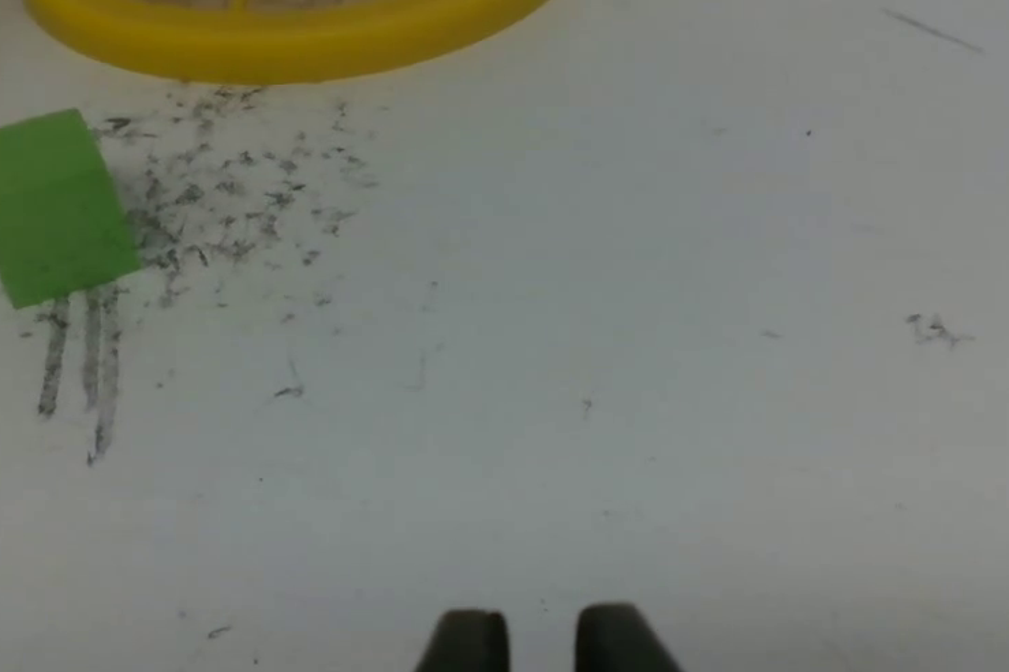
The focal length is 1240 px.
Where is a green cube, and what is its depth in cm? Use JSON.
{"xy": [38, 185], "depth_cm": 31.5}
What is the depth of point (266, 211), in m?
0.359
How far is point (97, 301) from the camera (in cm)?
33.3
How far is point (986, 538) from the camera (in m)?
0.263
